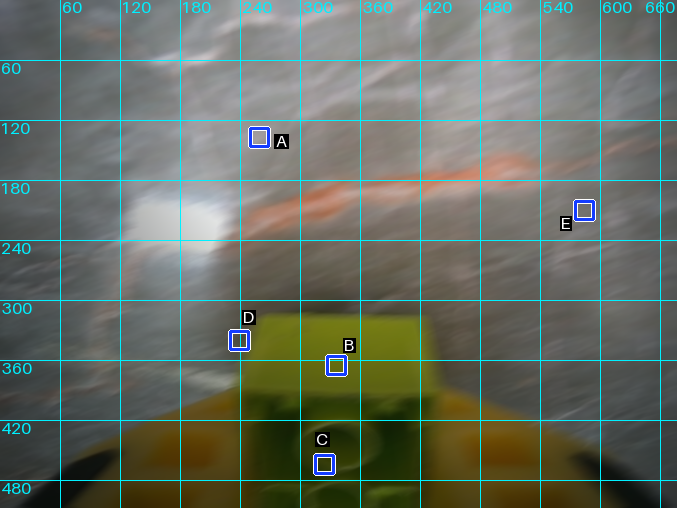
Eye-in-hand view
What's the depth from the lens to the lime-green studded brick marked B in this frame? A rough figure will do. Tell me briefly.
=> Approximately 70 mm.
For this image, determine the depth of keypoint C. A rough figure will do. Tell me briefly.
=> Roughly 74 mm from the viewpoint.
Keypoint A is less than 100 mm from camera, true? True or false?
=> true
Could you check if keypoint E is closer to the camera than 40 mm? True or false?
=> false
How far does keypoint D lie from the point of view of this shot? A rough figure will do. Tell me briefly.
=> About 91 mm.
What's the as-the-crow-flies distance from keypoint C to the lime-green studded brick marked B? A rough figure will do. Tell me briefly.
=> Somewhere around 19 mm.
